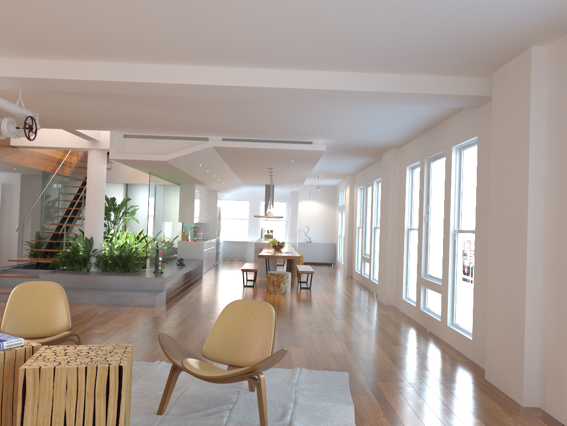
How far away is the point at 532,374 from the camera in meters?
3.79

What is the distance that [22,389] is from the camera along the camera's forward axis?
2631 mm

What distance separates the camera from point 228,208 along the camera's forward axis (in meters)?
17.8

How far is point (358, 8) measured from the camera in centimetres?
329

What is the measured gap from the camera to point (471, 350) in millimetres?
5104

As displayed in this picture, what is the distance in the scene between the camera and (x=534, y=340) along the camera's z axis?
3794mm

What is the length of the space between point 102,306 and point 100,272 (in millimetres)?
1463

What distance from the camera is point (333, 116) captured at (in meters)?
6.14

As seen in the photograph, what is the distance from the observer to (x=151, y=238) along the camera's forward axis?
9.97 meters

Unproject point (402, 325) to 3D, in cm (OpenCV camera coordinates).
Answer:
(164, 155, 675)

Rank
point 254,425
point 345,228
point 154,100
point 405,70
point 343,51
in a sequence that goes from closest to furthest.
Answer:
point 254,425 < point 343,51 < point 405,70 < point 154,100 < point 345,228

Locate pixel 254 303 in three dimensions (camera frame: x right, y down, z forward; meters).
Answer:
(-0.23, 0.70, 3.84)

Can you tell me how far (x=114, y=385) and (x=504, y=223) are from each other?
3.30 meters

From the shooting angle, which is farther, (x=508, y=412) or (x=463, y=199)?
(x=463, y=199)

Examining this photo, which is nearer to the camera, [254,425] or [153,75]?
[254,425]

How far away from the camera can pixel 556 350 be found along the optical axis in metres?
3.58

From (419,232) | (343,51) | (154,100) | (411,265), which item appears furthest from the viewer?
(411,265)

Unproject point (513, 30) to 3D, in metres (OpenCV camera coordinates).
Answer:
(1.67, -1.32, 3.56)

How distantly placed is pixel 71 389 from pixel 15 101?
4.51 metres

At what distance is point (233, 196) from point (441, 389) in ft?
46.1

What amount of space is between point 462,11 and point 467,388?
3000mm

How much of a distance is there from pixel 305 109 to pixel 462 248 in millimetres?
2436

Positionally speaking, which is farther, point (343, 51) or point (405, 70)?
point (405, 70)
